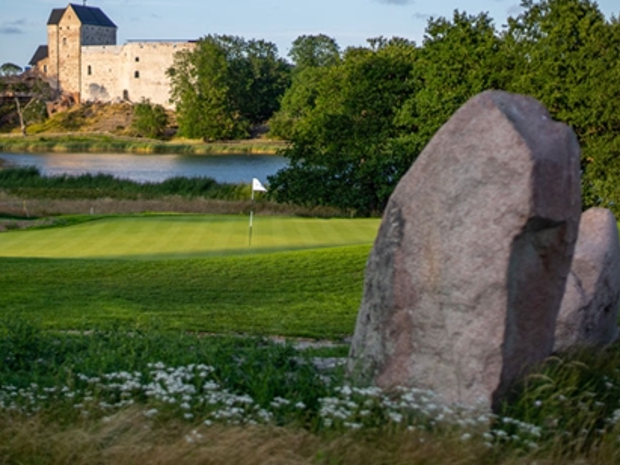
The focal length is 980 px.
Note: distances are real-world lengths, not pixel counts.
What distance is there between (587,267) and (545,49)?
113ft

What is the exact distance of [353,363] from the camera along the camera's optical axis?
6943 mm

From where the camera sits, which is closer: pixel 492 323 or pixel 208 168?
pixel 492 323

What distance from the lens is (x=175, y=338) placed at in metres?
8.59

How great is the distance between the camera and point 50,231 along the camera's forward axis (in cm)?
2552

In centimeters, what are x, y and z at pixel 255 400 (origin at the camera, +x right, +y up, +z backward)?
(-36, -111, -645)

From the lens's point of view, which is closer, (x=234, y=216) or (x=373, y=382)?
(x=373, y=382)

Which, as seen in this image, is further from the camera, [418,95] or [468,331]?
[418,95]

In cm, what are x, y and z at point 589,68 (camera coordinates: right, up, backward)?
(1132, 664, -4016)

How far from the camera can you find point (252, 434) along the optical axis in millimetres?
5514

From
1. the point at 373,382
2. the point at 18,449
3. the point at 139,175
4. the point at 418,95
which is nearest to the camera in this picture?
the point at 18,449

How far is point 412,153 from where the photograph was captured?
1680 inches

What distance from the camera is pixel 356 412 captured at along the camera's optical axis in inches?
236

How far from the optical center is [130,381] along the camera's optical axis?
6.51 metres

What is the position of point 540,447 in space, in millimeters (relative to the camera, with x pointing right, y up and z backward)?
(1316, -1227, -5610)

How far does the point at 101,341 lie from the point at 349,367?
9.01 ft

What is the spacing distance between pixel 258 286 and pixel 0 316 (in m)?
5.10

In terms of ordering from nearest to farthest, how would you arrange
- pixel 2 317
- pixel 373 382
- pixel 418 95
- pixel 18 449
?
1. pixel 18 449
2. pixel 373 382
3. pixel 2 317
4. pixel 418 95

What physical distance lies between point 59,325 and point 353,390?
24.1 ft

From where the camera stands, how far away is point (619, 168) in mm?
37831

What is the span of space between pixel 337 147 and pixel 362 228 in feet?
63.0

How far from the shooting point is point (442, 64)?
4373 cm

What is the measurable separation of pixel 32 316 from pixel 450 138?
8371mm
